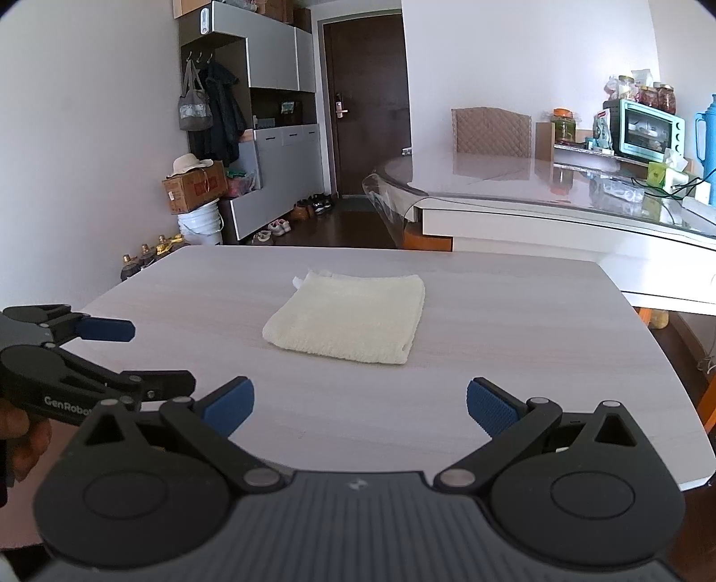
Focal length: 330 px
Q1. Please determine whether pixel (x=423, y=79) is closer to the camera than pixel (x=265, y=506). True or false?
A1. False

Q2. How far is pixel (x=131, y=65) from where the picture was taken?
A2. 1.32 m

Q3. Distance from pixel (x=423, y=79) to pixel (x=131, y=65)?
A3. 1.87 m

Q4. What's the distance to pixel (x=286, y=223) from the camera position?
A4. 2.77 m

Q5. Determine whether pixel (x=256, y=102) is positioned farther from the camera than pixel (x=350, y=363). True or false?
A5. True

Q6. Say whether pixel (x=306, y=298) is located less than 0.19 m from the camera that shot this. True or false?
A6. False

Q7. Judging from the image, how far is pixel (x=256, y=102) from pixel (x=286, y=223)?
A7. 1.17 m

